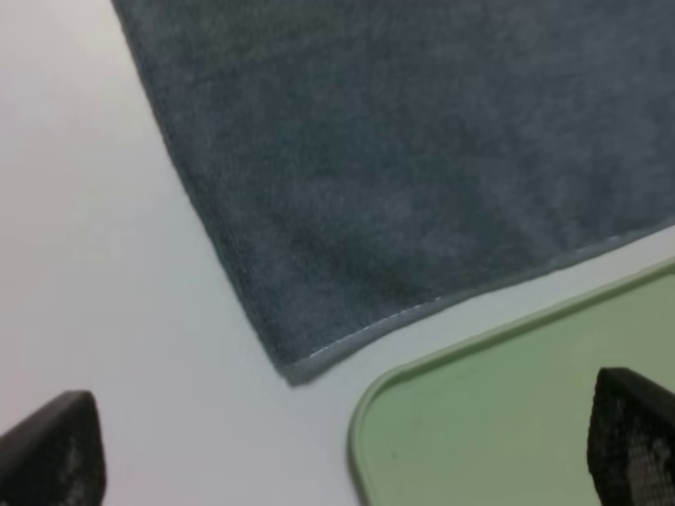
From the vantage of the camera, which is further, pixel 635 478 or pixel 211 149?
pixel 211 149

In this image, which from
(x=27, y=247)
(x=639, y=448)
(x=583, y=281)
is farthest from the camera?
(x=583, y=281)

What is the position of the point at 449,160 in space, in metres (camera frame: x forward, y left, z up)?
(0.323, -0.056, 0.047)

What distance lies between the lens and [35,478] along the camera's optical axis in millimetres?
87

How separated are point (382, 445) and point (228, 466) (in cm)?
7.3

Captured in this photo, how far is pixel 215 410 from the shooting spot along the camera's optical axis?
0.949 ft

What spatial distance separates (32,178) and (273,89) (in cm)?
11.3

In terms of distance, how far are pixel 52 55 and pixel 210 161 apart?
0.081 metres

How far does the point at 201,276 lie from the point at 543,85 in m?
0.211

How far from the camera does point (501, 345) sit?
1.097 feet

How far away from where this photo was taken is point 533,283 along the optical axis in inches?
13.60

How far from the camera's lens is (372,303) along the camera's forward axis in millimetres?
307

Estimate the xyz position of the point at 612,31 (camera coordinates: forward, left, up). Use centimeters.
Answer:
(37.4, -15.7, 12.8)

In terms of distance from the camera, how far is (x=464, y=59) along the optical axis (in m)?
0.331

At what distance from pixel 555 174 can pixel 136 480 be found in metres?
0.258

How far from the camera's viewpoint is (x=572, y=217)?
1.159ft

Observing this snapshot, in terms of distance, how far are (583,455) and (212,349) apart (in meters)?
0.204

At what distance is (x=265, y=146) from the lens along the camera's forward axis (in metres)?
0.299

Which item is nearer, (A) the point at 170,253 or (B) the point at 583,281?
(A) the point at 170,253

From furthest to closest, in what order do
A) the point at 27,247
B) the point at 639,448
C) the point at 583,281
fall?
1. the point at 583,281
2. the point at 27,247
3. the point at 639,448

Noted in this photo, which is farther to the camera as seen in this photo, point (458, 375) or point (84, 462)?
point (458, 375)

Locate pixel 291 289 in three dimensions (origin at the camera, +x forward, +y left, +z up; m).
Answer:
(0.293, 0.021, -0.016)

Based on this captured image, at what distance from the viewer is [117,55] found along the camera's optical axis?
290mm
